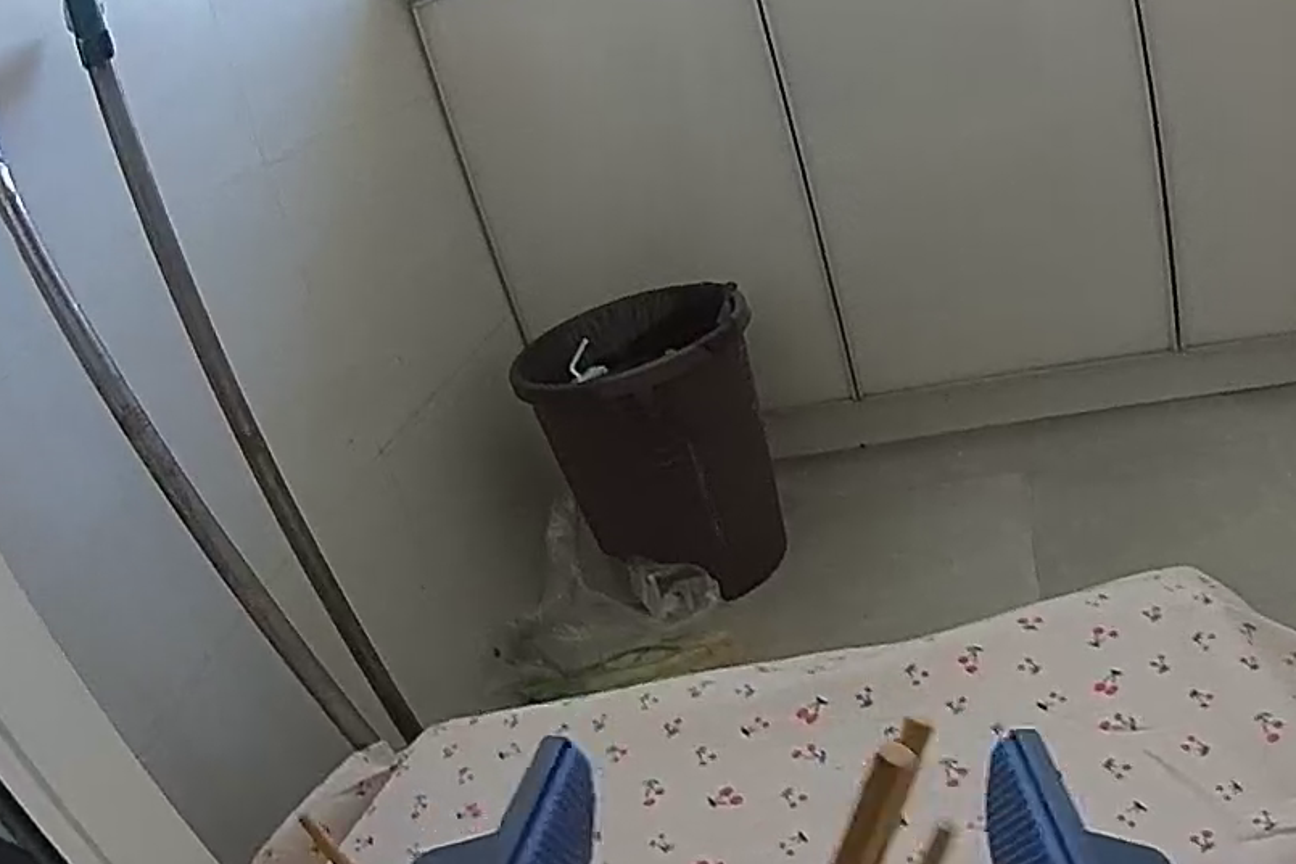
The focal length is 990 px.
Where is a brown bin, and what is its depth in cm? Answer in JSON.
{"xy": [644, 388], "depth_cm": 91.6}
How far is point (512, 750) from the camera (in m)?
0.545
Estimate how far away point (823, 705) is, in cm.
50.6
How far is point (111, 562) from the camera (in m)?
0.552
